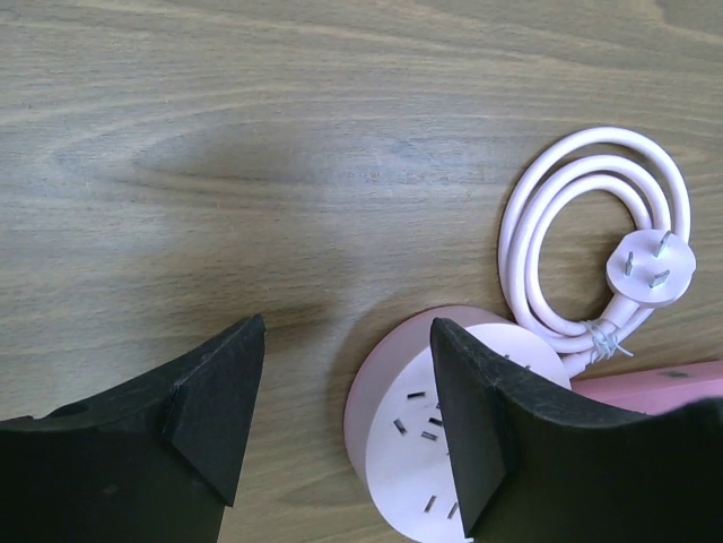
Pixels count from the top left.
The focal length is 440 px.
Judging from the image, how far is the point at (119, 94) from the point at (390, 34)? In cm, please. -> Going straight from the point at (119, 94) to the point at (390, 34) covers 10.1 cm.
Measure how far the point at (92, 482) and the point at (251, 516) are from each other. In cm, please. -> The straight-line distance between the point at (92, 482) and the point at (251, 516) is 14.9 cm.
distance from camera to the point at (251, 516)? In cm, please. -> The distance from the camera to the point at (251, 516) is 18.8 cm.
How distant is the point at (251, 381) from the point at (698, 307)? In cm, please. -> As the crow flies, the point at (698, 307) to the point at (251, 381) is 26.2 cm.
